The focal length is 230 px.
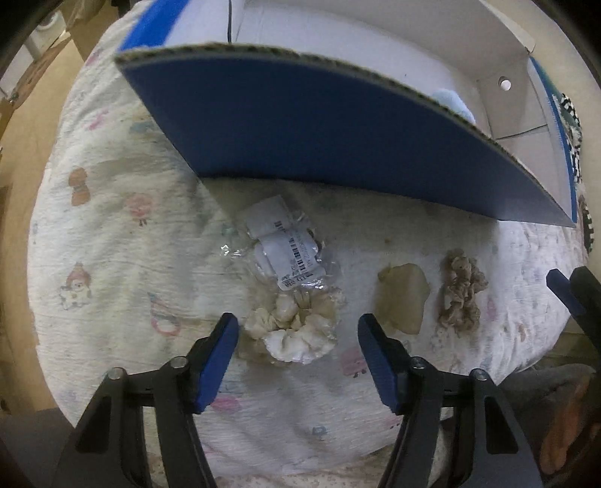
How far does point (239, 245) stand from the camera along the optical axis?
132mm

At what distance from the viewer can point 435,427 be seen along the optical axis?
4.3 cm

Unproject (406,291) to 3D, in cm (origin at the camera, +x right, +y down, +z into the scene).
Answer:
(7.3, 2.4, 14.3)

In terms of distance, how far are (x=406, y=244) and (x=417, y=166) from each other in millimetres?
86

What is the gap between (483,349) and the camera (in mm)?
176

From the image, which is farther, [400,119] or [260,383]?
[260,383]

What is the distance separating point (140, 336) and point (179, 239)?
0.066 m

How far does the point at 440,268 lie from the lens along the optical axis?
0.171 metres

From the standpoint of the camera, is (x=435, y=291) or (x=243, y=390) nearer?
(x=243, y=390)

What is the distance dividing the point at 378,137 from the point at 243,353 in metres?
0.128

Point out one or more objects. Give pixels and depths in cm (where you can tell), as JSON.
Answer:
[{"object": "scrap", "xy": [404, 300], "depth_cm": 14.3}, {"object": "barcode label", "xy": [287, 246], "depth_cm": 12.8}, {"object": "cream scrunchie", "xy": [293, 327]}]

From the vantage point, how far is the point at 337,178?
13.4 cm

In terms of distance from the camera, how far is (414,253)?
16.5 centimetres

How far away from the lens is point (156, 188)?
0.119 metres

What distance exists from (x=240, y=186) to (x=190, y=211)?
3.4cm

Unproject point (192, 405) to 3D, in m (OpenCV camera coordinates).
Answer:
(-0.035, 0.049, 0.058)

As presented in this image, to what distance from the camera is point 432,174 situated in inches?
3.82

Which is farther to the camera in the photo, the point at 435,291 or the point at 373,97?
the point at 435,291
